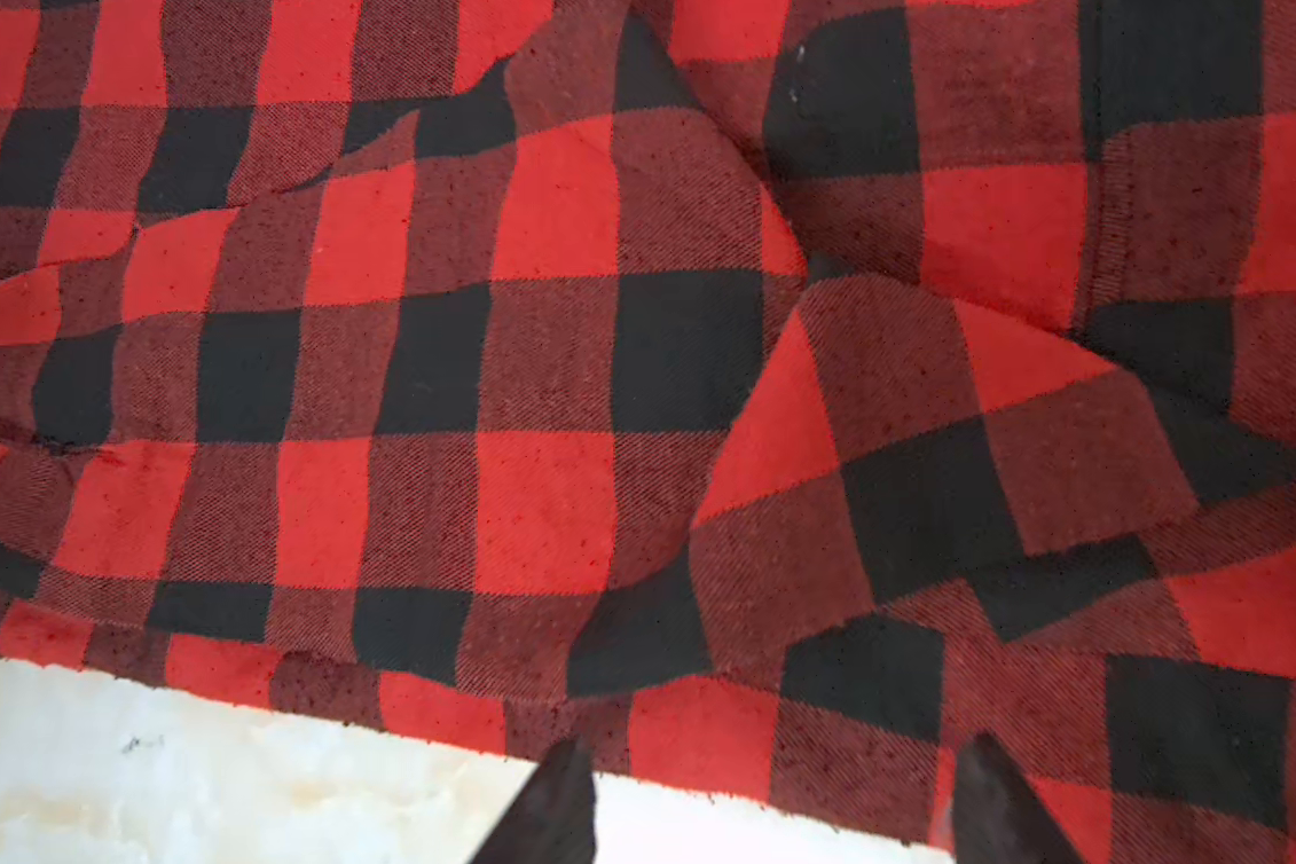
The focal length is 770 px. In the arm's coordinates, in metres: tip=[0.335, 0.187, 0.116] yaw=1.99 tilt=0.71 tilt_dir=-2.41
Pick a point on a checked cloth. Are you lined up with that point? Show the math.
Checked cloth: pixel (775, 219)
Going straight down, the gripper lands at: (859, 654)
Error right in the image ≈ -0.015 m
Error up in the image ≈ 0.096 m
Image right, in the arm's axes = (cos(yaw), sin(yaw)) = (cos(1.99), sin(1.99)) = (-0.407, 0.913)
Image up, in the arm's axes = (-sin(yaw), cos(yaw)) = (-0.913, -0.407)
Move = error right × image right + error up × image up = -0.015 × (-0.407, 0.913) + 0.096 × (-0.913, -0.407) = (-0.082, -0.053) m
New position = tip + move = (0.335, 0.187) + (-0.082, -0.053) = (0.253, 0.134) m
Distance to move = √((-0.082)² + (-0.053)²) = 0.098 m
Lined up (within 0.02 m)? 0.098 ≥ 0.02, so no
